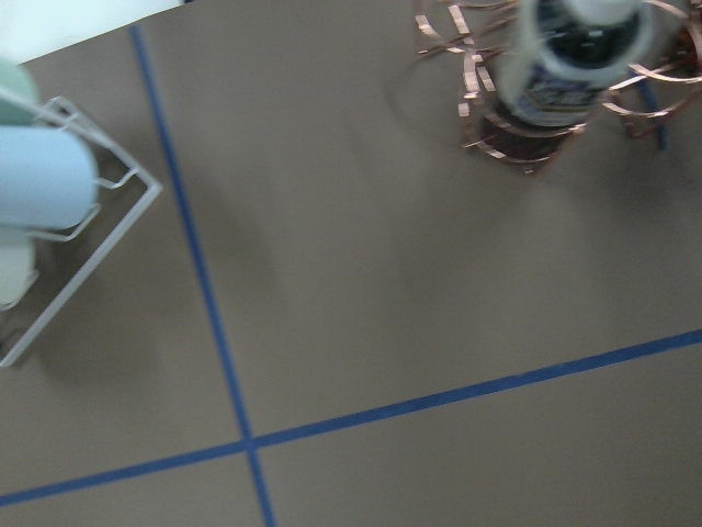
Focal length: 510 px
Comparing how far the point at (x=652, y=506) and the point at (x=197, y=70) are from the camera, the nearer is the point at (x=652, y=506).
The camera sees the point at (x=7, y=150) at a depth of 0.327 metres.
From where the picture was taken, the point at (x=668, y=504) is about 0.386 metres away.
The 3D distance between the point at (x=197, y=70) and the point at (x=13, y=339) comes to 0.296 metres.
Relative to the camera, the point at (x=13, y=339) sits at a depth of 0.464 metres.
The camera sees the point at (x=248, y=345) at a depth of 0.436 metres.
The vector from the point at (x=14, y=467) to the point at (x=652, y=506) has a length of 0.539 metres.
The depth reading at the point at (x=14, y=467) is 0.459 metres.
